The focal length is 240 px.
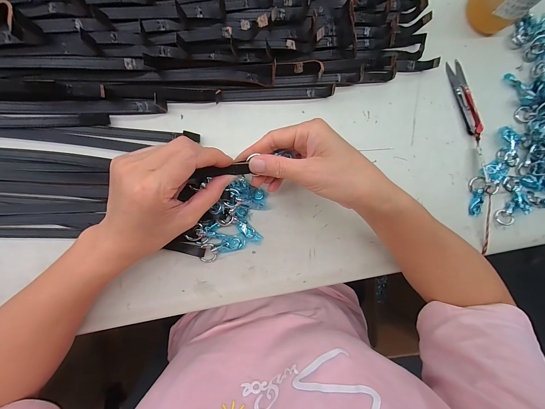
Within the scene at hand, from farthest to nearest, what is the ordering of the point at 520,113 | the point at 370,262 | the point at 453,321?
1. the point at 520,113
2. the point at 370,262
3. the point at 453,321

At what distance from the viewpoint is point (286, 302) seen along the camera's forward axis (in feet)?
1.20

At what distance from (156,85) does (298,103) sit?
16.9 centimetres

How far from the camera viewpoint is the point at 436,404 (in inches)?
8.23

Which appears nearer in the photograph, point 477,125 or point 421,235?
point 421,235

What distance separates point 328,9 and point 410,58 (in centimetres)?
12.6

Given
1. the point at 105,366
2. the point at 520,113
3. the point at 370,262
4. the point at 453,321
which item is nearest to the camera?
the point at 453,321

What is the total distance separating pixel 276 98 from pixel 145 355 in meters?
0.54

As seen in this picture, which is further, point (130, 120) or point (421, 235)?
point (130, 120)

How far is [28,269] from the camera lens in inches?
10.67

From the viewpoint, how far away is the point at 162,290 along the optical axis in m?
0.29

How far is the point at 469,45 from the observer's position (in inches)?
13.43

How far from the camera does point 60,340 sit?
23.1cm

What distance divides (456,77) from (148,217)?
1.399 ft

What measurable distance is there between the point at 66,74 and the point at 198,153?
0.648 ft

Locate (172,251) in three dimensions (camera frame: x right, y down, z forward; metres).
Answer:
(-0.117, 0.055, 0.284)

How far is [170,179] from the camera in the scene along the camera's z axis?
0.18m

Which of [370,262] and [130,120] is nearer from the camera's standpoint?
[130,120]

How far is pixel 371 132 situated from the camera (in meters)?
0.32

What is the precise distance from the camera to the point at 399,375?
0.24 meters

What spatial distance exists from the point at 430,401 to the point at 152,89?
415mm

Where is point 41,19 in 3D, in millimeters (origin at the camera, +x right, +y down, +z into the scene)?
(-230, -184, 241)

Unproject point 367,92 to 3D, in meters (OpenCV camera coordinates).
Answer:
(0.126, -0.148, 0.321)
